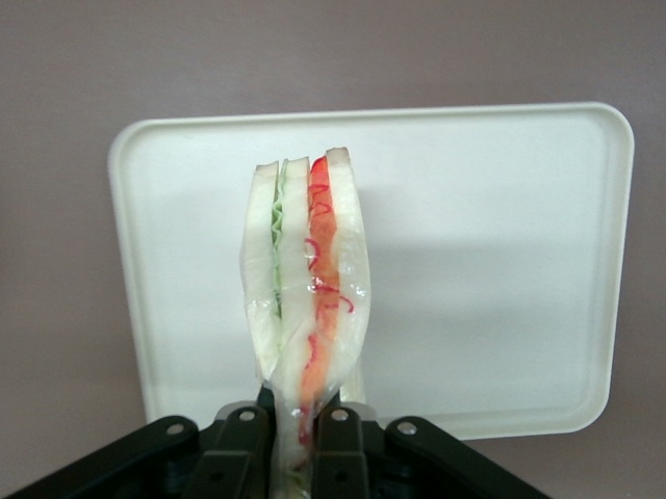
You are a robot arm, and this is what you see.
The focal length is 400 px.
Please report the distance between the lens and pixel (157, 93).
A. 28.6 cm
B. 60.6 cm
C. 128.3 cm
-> A.
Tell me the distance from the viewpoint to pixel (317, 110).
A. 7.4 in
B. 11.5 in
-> B.
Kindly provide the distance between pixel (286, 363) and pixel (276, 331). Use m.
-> 0.013 m
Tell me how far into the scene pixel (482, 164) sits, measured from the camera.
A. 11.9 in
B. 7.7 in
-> A.
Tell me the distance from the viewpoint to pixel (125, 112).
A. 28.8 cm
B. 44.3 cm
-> A.
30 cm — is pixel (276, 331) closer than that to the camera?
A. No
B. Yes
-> B.
